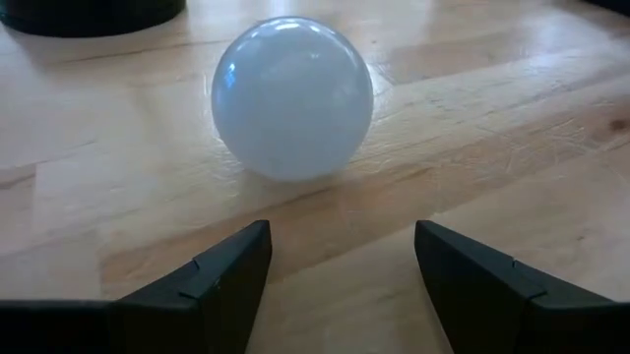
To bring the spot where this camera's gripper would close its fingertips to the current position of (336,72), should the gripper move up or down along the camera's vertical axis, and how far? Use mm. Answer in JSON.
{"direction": "up", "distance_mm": 54}

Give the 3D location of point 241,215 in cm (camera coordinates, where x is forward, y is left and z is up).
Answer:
(12.0, 2.8, -1.4)

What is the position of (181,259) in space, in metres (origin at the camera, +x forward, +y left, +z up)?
(0.105, 0.045, -0.026)

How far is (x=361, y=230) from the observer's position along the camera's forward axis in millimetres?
119

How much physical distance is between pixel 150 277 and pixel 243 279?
0.040m

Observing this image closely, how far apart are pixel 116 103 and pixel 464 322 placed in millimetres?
183

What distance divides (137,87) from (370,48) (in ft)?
0.552

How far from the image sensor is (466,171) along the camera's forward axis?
0.150 m

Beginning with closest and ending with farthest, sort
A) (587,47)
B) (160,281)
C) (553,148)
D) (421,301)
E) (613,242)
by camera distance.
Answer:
(160,281) < (421,301) < (613,242) < (553,148) < (587,47)

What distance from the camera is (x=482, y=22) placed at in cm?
33.1

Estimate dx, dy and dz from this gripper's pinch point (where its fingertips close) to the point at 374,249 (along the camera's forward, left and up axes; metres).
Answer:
(0.004, -0.010, -0.006)

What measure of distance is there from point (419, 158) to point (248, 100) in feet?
0.295

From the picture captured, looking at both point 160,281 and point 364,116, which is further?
point 364,116

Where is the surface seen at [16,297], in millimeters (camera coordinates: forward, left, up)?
(92, 87, -34)

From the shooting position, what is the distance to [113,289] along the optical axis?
9.5 cm

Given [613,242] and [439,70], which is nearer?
[613,242]

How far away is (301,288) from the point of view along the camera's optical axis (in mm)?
101

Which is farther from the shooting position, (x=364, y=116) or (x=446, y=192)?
(x=446, y=192)

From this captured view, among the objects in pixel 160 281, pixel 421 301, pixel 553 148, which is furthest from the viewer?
pixel 553 148

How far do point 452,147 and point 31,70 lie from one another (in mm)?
240

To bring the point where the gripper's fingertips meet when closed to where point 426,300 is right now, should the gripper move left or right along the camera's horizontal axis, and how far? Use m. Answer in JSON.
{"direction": "right", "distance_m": 0.025}

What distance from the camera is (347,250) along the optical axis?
113mm

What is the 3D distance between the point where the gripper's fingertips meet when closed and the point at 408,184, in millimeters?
45

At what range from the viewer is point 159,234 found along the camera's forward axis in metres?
0.111

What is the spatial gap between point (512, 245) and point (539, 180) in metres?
0.050

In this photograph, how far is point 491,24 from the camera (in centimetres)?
32.8

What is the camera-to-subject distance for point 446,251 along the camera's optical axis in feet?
0.279
